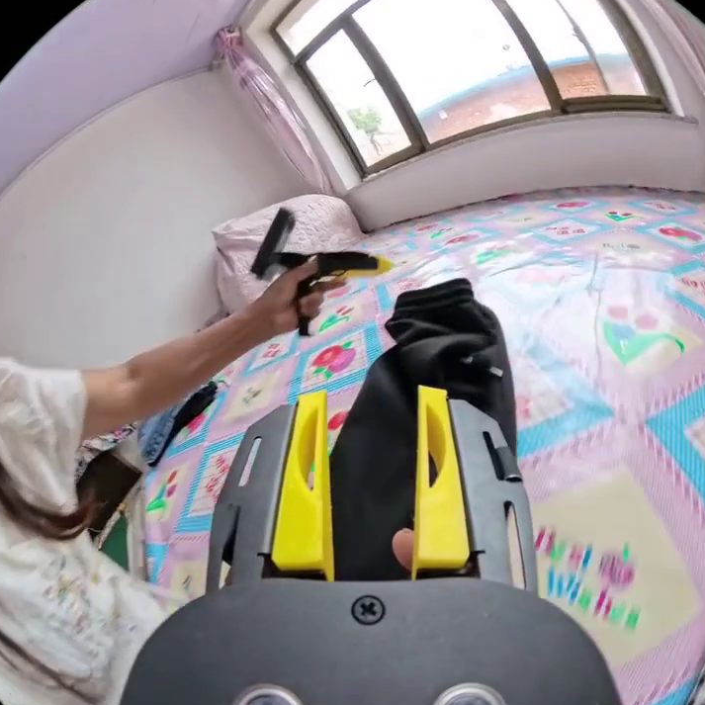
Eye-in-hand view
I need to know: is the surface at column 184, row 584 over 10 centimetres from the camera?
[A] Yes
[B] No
A
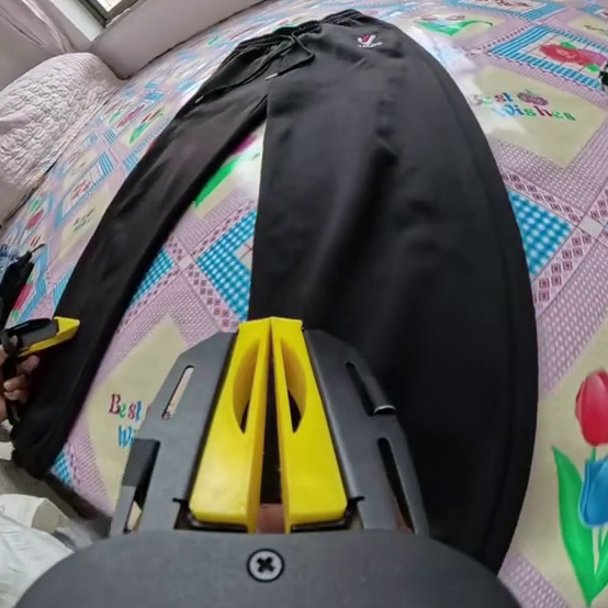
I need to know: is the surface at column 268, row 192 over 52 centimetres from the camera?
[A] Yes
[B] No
B
